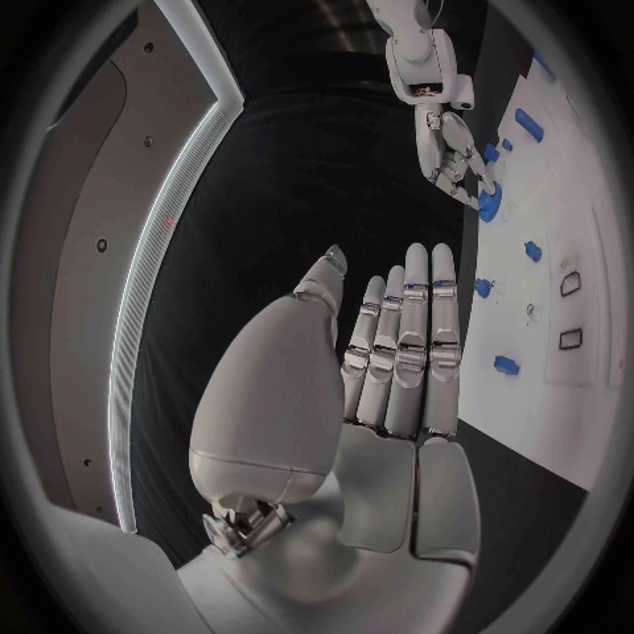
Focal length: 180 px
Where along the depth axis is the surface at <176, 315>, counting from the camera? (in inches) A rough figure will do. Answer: 28 inches
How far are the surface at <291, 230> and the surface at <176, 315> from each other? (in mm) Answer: 661 millimetres
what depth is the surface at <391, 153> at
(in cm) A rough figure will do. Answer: 60 centimetres
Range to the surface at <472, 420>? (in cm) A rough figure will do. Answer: 16 centimetres
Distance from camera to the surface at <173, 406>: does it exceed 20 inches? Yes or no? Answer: Yes
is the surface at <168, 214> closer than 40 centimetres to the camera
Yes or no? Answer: No
